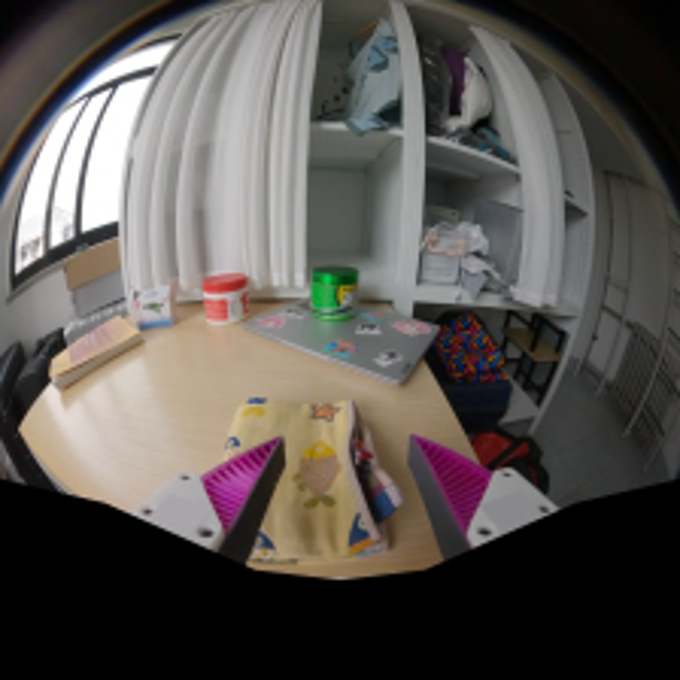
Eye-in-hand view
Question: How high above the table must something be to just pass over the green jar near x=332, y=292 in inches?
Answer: 3.9 inches

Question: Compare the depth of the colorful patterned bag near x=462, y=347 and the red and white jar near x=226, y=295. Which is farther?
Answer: The colorful patterned bag

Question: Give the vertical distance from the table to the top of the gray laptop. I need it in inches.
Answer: 0.7 inches

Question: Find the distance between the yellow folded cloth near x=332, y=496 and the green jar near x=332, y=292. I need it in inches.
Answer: 14.0 inches

